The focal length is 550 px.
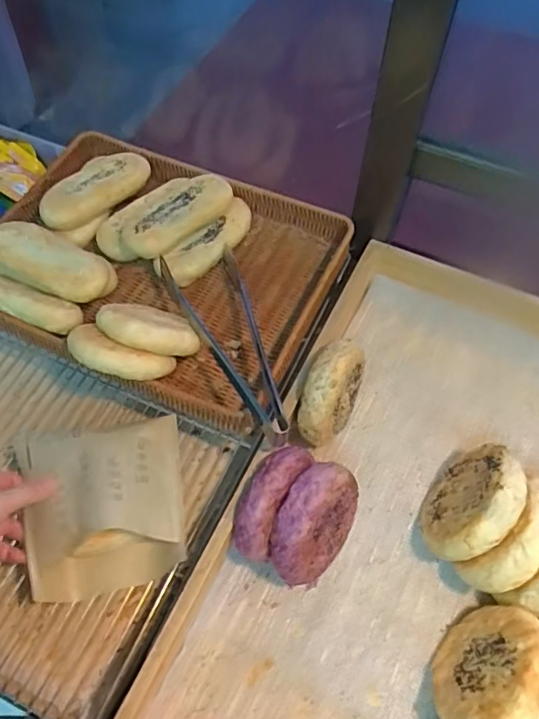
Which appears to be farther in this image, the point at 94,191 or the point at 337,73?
the point at 337,73

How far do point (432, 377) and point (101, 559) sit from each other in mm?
432

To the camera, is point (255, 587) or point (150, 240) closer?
point (255, 587)

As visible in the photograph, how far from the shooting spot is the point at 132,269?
704 mm

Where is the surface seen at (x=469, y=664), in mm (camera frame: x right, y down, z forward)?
(174, 266, 467)

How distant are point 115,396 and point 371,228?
0.37 metres

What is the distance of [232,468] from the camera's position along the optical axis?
0.58 m

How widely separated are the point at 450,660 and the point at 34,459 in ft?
1.45

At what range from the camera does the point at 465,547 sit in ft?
1.62

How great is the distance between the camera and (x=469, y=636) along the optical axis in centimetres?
49.2

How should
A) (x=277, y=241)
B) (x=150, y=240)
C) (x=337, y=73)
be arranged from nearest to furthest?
(x=150, y=240)
(x=277, y=241)
(x=337, y=73)

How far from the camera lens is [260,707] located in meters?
0.49

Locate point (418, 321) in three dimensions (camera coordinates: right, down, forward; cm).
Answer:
(19.2, -4.8, 71.3)

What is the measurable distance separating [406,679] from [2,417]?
1.710 ft

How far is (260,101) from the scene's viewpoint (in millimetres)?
826

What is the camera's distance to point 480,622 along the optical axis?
0.50 meters

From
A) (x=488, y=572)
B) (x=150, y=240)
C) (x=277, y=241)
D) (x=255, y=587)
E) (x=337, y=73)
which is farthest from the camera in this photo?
(x=337, y=73)

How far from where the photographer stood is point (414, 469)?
0.61 meters

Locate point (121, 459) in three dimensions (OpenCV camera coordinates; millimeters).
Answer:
(-145, 98, 531)

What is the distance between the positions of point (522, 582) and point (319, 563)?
179mm

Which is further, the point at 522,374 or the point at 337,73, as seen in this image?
the point at 337,73

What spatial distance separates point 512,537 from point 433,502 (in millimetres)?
94

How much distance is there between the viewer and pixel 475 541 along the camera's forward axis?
1.606 ft
